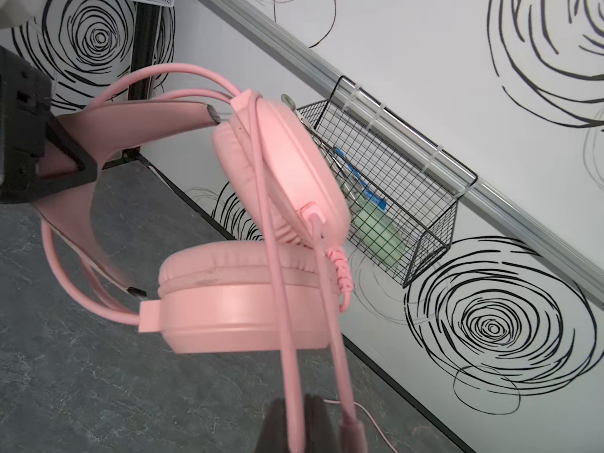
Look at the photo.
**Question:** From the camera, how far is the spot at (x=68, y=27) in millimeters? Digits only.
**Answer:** 548

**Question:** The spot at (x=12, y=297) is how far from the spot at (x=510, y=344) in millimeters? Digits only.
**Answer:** 849

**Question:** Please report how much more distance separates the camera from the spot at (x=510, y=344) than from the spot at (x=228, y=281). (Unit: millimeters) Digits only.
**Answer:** 437

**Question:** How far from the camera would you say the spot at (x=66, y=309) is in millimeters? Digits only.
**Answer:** 476

